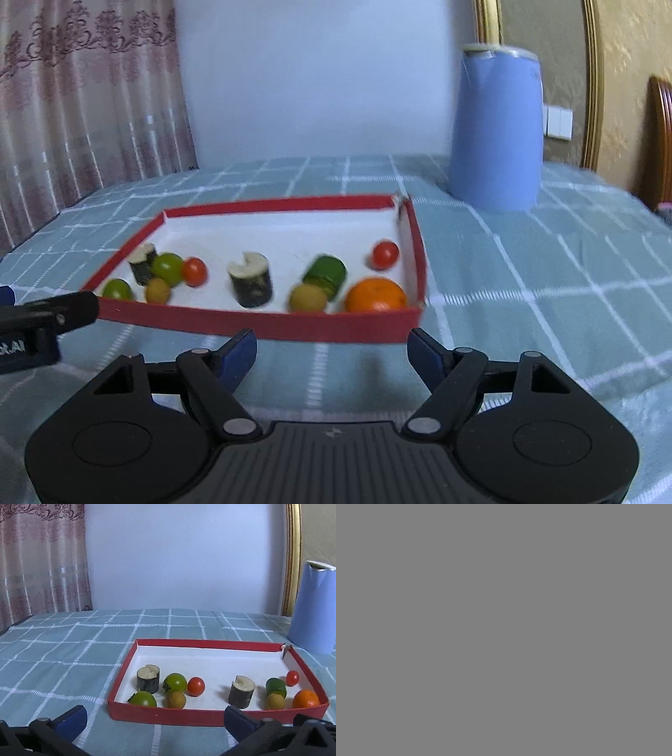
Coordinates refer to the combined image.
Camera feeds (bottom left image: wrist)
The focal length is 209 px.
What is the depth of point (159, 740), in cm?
23.4
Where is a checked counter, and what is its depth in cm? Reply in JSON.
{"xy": [36, 669], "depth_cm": 37.4}
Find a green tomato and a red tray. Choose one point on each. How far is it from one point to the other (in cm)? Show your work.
Green tomato: at (143, 698), depth ≈ 25.6 cm
Red tray: at (217, 719), depth ≈ 23.9 cm
Gap across the image ≈ 9.3 cm
Depth gap = 25.6 - 23.9 = 1.7 cm
Straight-line distance = √(gap across the image² + depth gap²) = √(9.3² + 1.7²) = 9.5 cm
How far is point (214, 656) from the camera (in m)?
0.399
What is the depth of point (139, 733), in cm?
24.3
